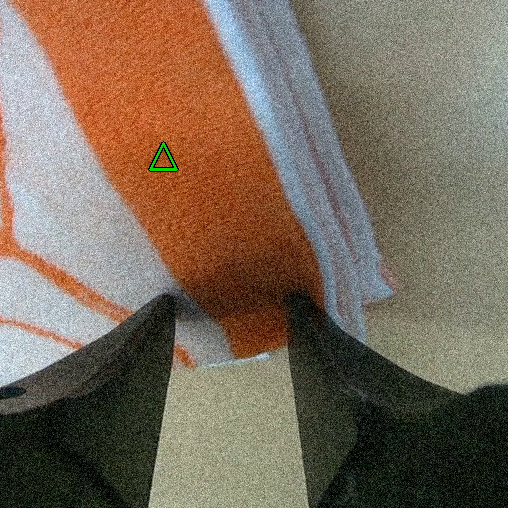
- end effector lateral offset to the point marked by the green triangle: 1.8 centimeters to the left
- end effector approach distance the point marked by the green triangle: 2.1 centimeters
